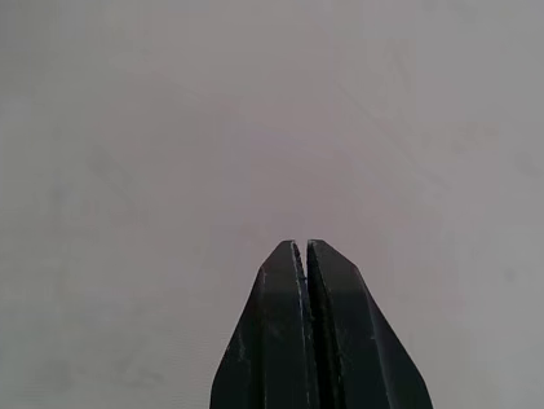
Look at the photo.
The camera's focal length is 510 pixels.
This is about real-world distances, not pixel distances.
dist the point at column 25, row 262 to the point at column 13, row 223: 13 mm
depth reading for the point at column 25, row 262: 148 mm
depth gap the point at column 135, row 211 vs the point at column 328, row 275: 79 mm
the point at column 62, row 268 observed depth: 152 mm
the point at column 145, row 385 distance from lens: 147 mm
